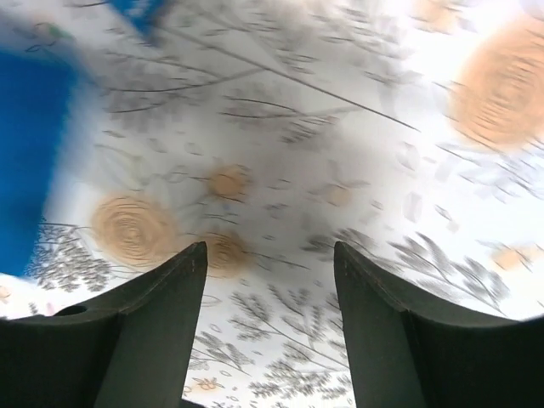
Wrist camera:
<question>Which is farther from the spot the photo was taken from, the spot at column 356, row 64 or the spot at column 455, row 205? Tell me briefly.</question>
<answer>That would be the spot at column 455, row 205.</answer>
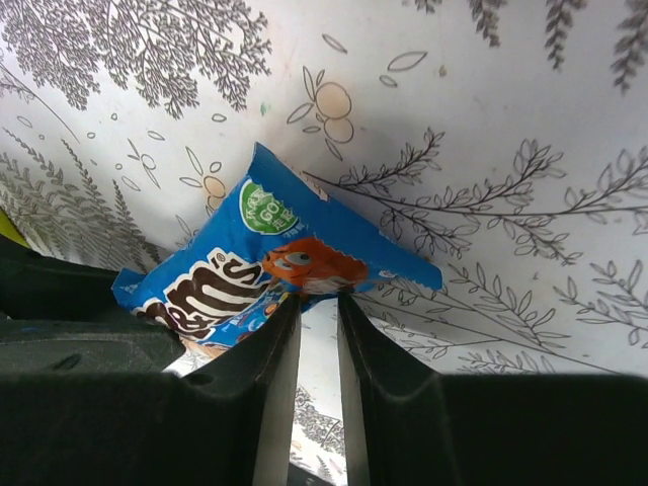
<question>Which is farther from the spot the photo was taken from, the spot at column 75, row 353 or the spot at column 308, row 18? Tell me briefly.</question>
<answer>That would be the spot at column 75, row 353.</answer>
